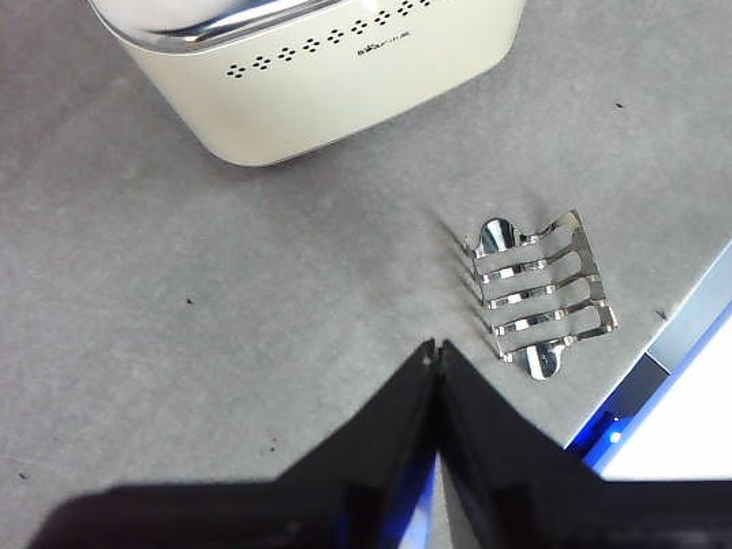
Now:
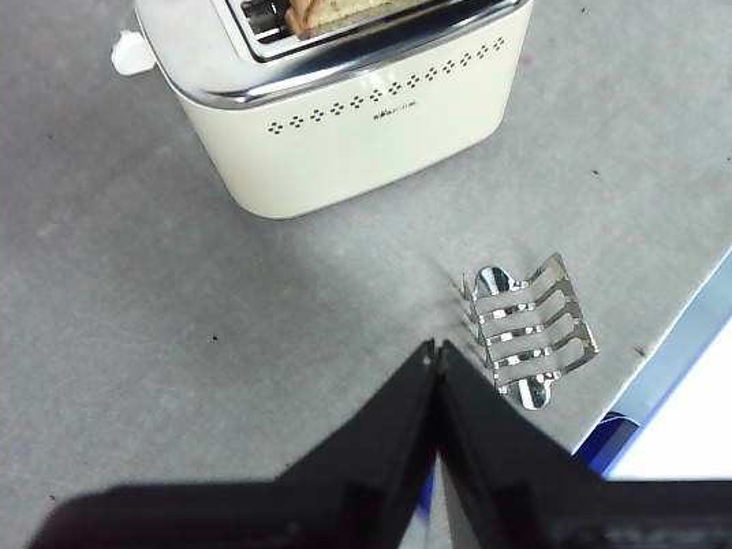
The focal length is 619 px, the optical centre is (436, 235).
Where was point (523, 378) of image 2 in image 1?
[532, 345]
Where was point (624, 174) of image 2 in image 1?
[653, 107]
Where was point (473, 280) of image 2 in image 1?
[477, 234]
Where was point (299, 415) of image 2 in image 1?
[286, 387]
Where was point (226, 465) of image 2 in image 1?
[207, 440]
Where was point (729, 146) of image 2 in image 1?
out of view
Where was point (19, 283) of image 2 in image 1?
out of view
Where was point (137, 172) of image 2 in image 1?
[91, 109]
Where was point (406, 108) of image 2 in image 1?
[397, 40]
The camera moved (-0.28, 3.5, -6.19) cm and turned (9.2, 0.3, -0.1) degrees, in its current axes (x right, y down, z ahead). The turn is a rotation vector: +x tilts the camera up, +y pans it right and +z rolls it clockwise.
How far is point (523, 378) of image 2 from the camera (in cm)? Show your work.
Match in image 1: (532, 345)
Lens distortion: small
Without the rotation = (532, 345) rotated by (-9.2, -0.3, 0.1) degrees = (532, 452)
Shift in y = 452 − 378 = 74 px
Pixels from centre = 452 − 235 = 217 px
Depth = (focal length × move down − pixels from centre × move ahead) / shift = (619 × 3.5 − 217 × (-6.19)) / 74 = (2166.5 − (-1343.23)) / 74 = 3509.73 / 74 = 47.4 cm
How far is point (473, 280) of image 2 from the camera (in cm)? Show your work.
Match in image 1: (477, 234)
Lens distortion: small
Without the rotation = (477, 234) rotated by (-9.2, -0.3, 0.1) degrees = (474, 334)
Shift in y = 334 − 280 = 54 px
Pixels from centre = 334 − 235 = 99 px
Depth = (focal length × move down − pixels from centre × move ahead) / shift = (619 × 3.5 − 99 × (-6.19)) / 54 = (2166.5 − (-612.81)) / 54 = 2779.31 / 54 = 51.5 cm
